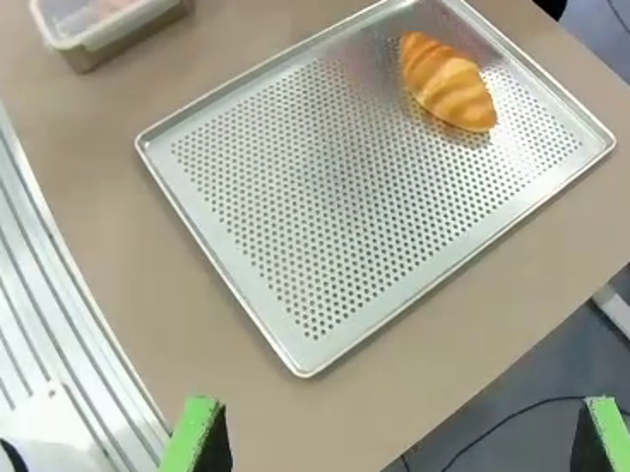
[request] Can you tell how far the perforated tray at <334, 224> is from the camera in mm? A rough figure will do. Format: JSON
[reply] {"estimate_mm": 579}
[request] From where this photo was taken, how far away is the spot at <288, 359> in mm? A rough figure will do. Format: JSON
[reply] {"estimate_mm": 516}
[request] quick q: the croissant at <447, 84> under 1500 millimeters from the cam? Format: JSON
[reply] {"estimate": true}
[request] Along the optical axis, what's the offset from the spot at <620, 243> to the spot at <120, 47> in mm? A rough figure will do. Format: JSON
[reply] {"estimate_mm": 124}
[request] Find the distance between the spot at <536, 108> and the camera. Use mm. A rough figure will do. Format: JSON
[reply] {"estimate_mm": 625}
[request] From the camera's point of view, is the spot at <110, 117> more than 300 millimeters away? Format: JSON
[reply] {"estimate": true}
[request] What distance is the spot at <230, 206> from the camera at in mm? A rough figure will do. Format: JSON
[reply] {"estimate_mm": 595}
[request] depth from camera for the spot at <375, 257>
Use mm. A rough figure will do. Format: JSON
[reply] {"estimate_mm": 562}
